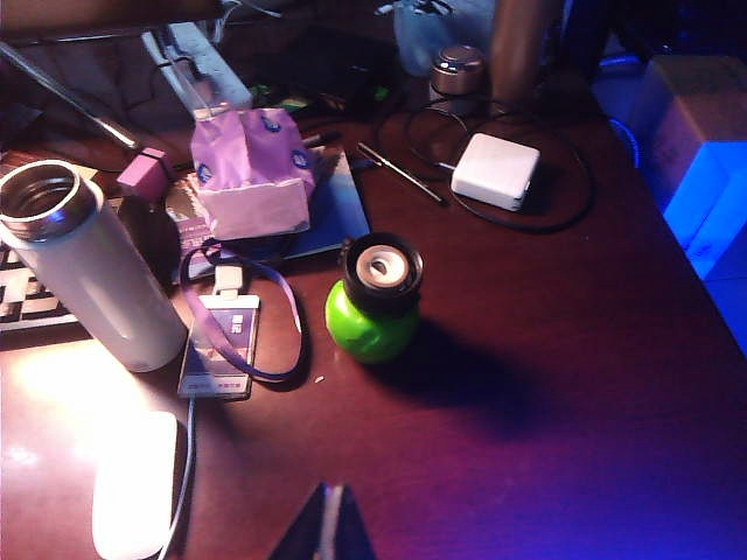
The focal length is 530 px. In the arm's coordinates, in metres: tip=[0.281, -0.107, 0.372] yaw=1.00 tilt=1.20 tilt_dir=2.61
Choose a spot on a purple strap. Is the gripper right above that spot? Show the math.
Purple strap: at (211, 327)
Where the gripper would land: below the image
Error right in the image ≈ -0.179 m
Error up in the image ≈ 0.251 m
Image right, in the arm's axes = (cos(yaw), sin(yaw)) = (cos(1.00), sin(1.00)) = (0.540, 0.841)
Image up, in the arm's axes = (-sin(yaw), cos(yaw)) = (-0.841, 0.540)
Move = error right · image right + error up · image up = -0.179 · (0.540, 0.841) + 0.251 · (-0.841, 0.540) = (-0.308, -0.015) m
Target = tip + move = (0.281, -0.107) + (-0.308, -0.015) = (-0.027, -0.122) m
Distance to move = √((-0.308)² + (-0.015)²) = 0.308 m
Lined up (within 0.02 m)? 0.308 ≥ 0.02, so no
